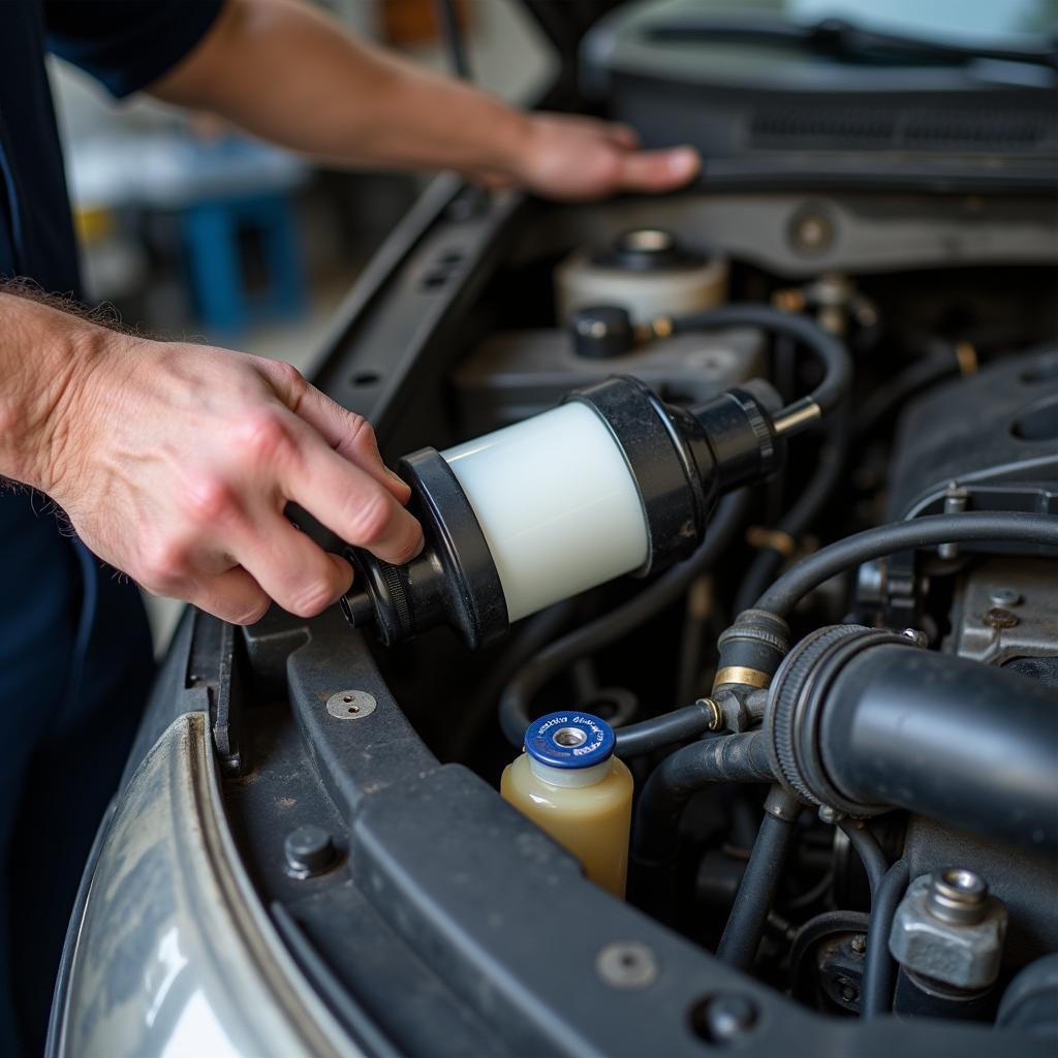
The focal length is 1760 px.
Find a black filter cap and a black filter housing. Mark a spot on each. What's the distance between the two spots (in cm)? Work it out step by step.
Black filter cap: at (434, 571), depth: about 67.7 cm
Black filter housing: at (655, 468), depth: about 69.8 cm
Gap across the image: about 9.6 cm
Depth gap = 69.8 - 67.7 = 2.1 cm
Distance = sqrt(gap across the image^2 + depth gap^2) = sqrt(9.6^2 + 2.1^2) = 9.8 cm
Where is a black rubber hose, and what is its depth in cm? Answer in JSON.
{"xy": [616, 620], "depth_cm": 80.3}
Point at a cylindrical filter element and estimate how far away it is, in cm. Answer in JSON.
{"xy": [561, 505], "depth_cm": 68.8}
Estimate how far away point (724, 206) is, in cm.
107.1
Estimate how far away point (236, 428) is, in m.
0.64
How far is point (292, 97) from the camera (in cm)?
108.1
